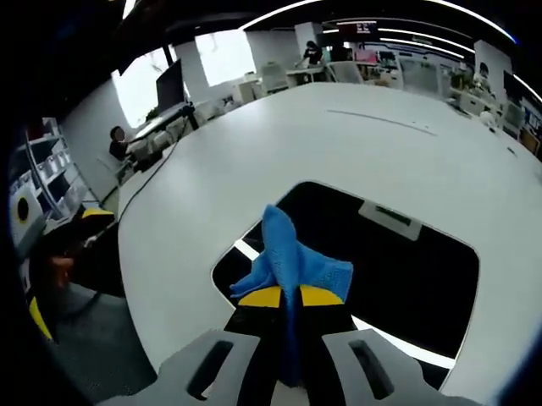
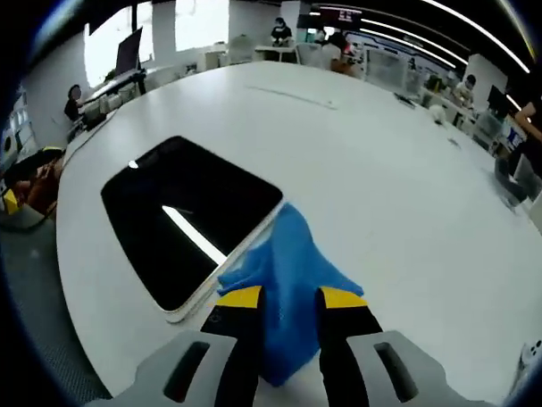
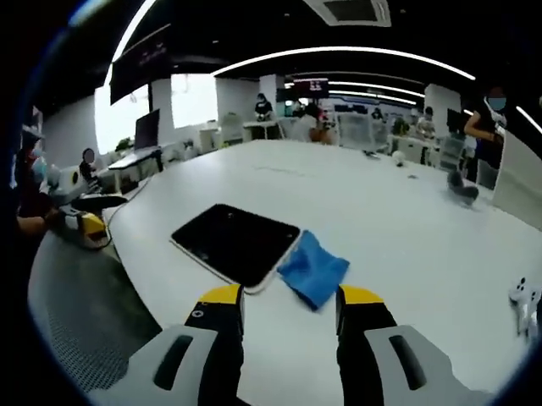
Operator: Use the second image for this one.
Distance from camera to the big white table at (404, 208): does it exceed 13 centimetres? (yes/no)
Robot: yes
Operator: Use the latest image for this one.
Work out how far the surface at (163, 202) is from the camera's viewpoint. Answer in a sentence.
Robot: In camera coordinates, the surface at (163, 202) has a depth of 46.4 centimetres.
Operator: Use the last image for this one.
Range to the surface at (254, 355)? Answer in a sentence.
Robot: The distance between the lens and the surface at (254, 355) is 14.3 centimetres.
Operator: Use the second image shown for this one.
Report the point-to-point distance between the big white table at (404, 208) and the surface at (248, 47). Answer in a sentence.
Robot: distance from the big white table at (404, 208) to the surface at (248, 47) is roughly 399.2 centimetres
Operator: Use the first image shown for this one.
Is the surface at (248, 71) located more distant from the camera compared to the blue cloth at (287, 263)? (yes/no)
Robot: yes
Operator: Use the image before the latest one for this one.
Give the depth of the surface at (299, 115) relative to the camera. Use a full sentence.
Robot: The camera's distance to the surface at (299, 115) comes out to 32.9 centimetres.
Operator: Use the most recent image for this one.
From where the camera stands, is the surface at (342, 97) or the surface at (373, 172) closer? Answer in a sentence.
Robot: Of the surface at (342, 97) and the surface at (373, 172), the lower depth value goes to the surface at (373, 172).
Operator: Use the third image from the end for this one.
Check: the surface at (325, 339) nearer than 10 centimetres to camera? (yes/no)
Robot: yes
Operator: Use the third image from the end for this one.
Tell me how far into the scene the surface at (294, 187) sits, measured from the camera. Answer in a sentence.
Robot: The distance from the camera to the surface at (294, 187) is 21.1 centimetres.
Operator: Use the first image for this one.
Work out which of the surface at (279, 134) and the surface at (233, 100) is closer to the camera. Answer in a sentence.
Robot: Of the surface at (279, 134) and the surface at (233, 100), the camera is closer to the surface at (279, 134).
